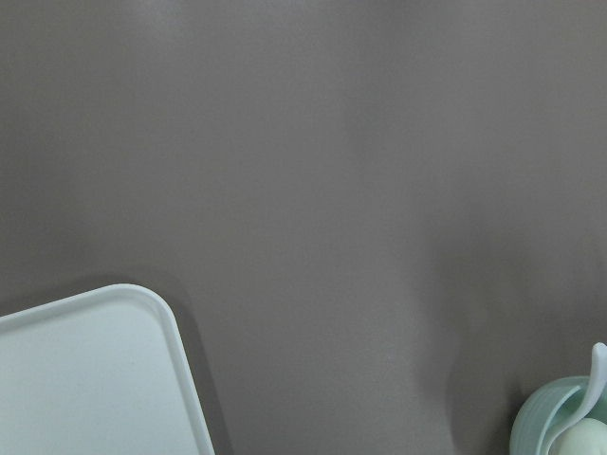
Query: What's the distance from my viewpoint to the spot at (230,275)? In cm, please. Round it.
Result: Roughly 32 cm from the viewpoint.
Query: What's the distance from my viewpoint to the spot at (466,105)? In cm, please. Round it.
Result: Roughly 39 cm from the viewpoint.
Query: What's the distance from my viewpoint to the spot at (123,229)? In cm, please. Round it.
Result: Roughly 30 cm from the viewpoint.
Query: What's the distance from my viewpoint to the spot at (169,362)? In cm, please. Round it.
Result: Roughly 30 cm from the viewpoint.
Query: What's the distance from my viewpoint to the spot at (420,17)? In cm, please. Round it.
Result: Roughly 38 cm from the viewpoint.
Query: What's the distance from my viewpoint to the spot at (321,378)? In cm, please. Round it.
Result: Roughly 34 cm from the viewpoint.
